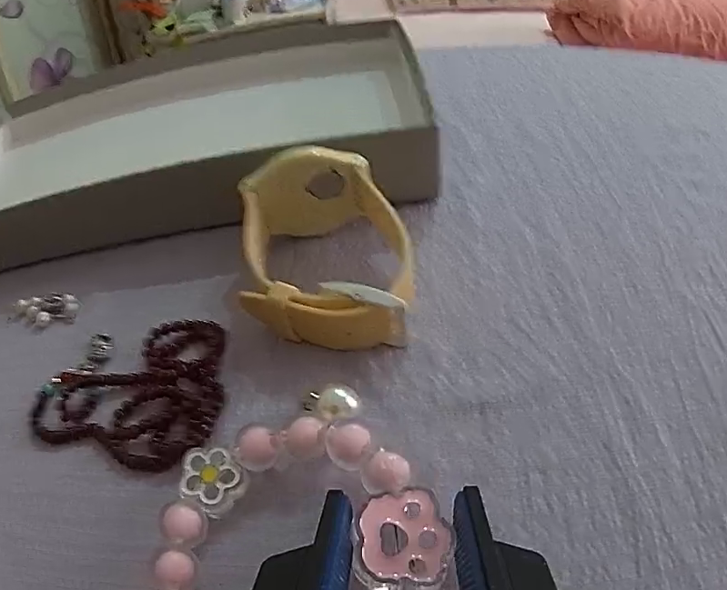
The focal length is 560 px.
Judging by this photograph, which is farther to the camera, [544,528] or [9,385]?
[9,385]

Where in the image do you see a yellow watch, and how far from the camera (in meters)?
(324, 263), 0.214 meters

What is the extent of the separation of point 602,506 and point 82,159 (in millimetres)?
353

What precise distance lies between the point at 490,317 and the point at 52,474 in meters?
0.153

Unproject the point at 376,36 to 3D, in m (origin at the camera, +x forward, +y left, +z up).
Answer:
(0.377, -0.006, 0.188)

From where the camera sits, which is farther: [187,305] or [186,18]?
[186,18]

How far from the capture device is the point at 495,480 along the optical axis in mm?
137

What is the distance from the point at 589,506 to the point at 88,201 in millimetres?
223

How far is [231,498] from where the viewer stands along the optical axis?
0.140 meters

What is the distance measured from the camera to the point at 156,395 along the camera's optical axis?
169 millimetres

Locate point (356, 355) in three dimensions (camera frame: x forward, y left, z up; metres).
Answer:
(0.176, 0.002, -0.019)

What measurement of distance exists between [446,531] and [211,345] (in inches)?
4.06

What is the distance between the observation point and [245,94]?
0.367 m

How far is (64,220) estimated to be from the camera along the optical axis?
22.9cm

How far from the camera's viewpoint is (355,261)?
21.3cm

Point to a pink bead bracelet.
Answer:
(260, 504)

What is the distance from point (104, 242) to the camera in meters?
0.240

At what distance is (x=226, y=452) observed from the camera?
0.492 ft

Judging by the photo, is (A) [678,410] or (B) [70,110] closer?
(A) [678,410]
